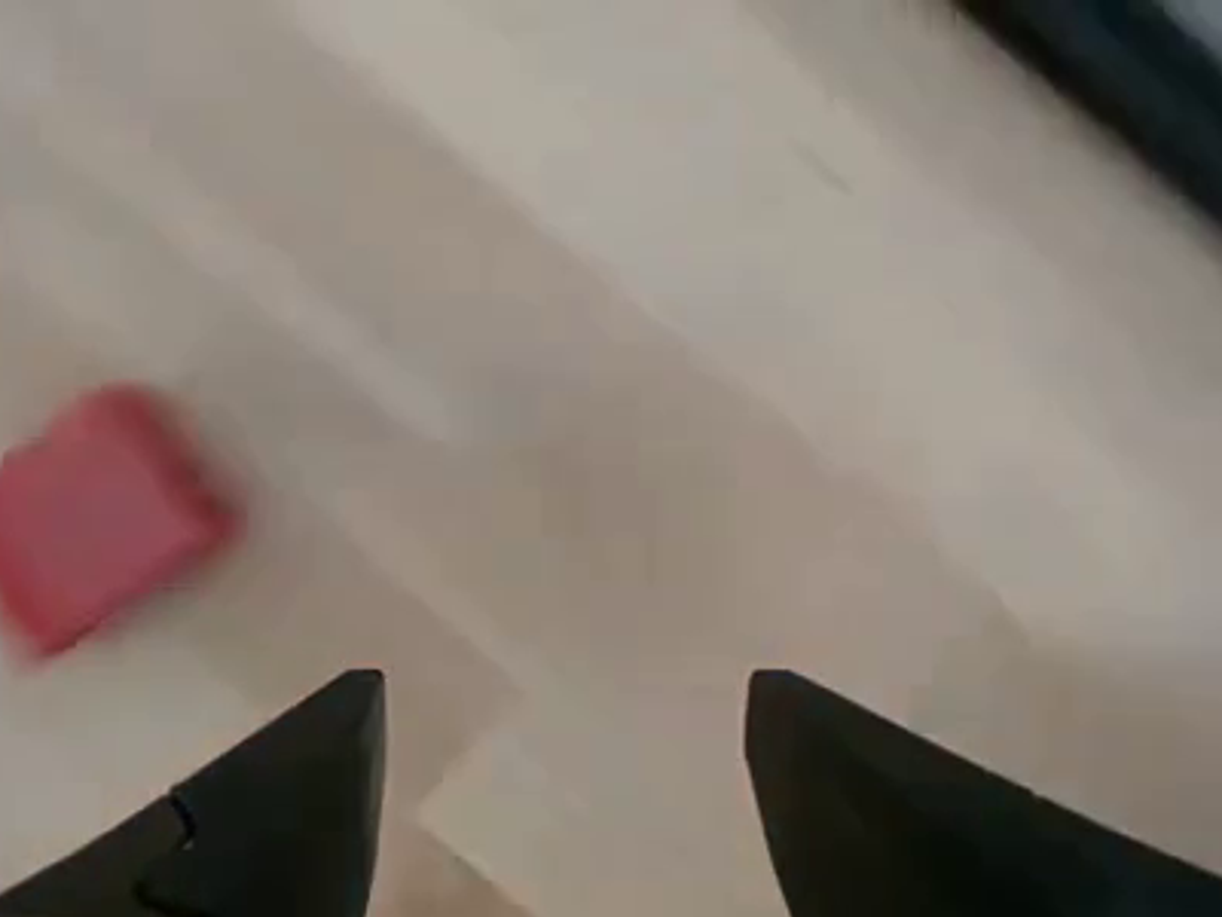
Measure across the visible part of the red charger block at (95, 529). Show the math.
Actual span ≈ 4.5 cm
Endpoints: (30, 441), (142, 594)
Span in pixels = √((142 − 30)² + (594 − 441)²) = 190 px
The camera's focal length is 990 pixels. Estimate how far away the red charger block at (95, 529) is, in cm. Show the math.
Distance = focal length × actual span ÷ span in pixels = 990 × 4.5 ÷ 190 = 23.4 cm
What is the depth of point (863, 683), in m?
0.259
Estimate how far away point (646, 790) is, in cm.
26.5
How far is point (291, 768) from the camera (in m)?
0.080
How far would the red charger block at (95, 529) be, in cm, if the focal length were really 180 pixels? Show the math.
Distance = focal length × actual span ÷ span in pixels = 180 × 4.5 ÷ 190 = 4.3 cm
